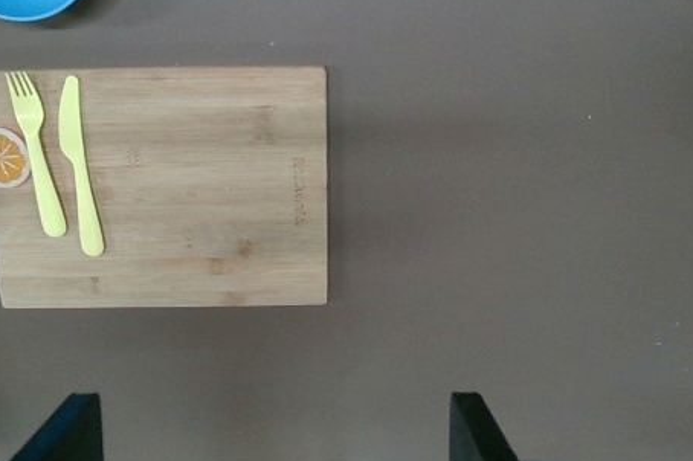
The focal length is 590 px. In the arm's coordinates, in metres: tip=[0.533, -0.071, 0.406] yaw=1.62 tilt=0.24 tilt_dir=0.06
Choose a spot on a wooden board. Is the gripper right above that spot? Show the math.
Wooden board: pixel (206, 159)
Going straight down, the gripper lands at: (301, 110)
Error right in the picture ≈ -0.090 m
Error up in the picture ≈ -0.044 m
Picture right, in the arm's axes = (cos(yaw), sin(yaw)) = (cos(1.62), sin(1.62)) = (-0.049, 0.999)
Picture up, in the arm's axes = (-sin(yaw), cos(yaw)) = (-0.999, -0.049)
Move = error right * picture right + error up * picture up = -0.090 * (-0.049, 0.999) + (-0.044) * (-0.999, -0.049) = (0.048, -0.088) m
Goal = tip + move = (0.533, -0.071) + (0.048, -0.088) = (0.581, -0.159) m
Distance to move = sqrt(0.048^2 + (-0.088)^2) = 0.100 m
Lined up (within 0.02 m)? 0.100 >= 0.02, so no
